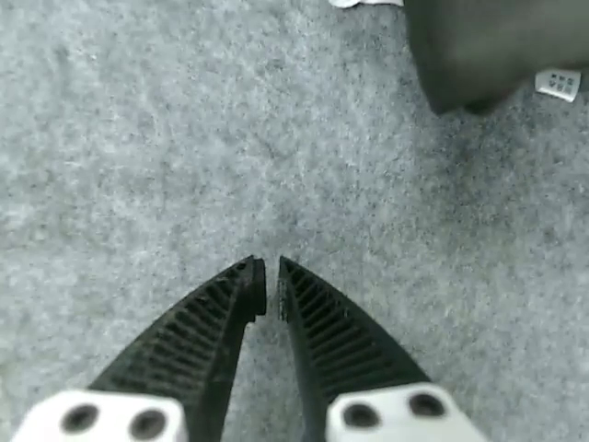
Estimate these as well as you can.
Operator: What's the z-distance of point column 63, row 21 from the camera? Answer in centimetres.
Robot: 12.9cm
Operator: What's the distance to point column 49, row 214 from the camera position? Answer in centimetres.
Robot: 12.8cm
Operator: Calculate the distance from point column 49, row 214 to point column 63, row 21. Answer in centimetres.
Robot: 5.9cm
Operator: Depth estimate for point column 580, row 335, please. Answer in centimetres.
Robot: 15.3cm
